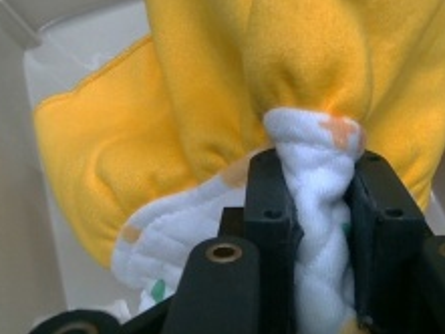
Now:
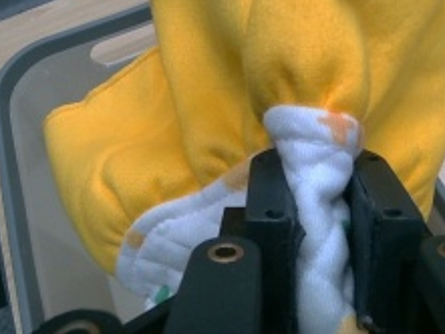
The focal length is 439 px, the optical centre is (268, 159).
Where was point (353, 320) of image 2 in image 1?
moved
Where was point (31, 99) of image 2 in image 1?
out of view
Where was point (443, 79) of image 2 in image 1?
moved
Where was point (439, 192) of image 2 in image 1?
out of view
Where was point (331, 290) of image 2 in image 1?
moved
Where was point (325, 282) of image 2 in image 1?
moved
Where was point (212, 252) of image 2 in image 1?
on the gripper
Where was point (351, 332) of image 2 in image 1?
moved
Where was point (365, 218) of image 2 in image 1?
on the gripper
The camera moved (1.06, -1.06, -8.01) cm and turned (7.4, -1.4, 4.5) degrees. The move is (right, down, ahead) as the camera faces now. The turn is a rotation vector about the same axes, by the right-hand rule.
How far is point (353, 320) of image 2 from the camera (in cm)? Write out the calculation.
Same point in image 1: it moved, so can't triangulate
Depth by eye ≈ 8.3 cm
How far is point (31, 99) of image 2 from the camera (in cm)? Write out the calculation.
Same point in image 1: out of view, so can't triangulate
Depth by eye ≈ 27.4 cm
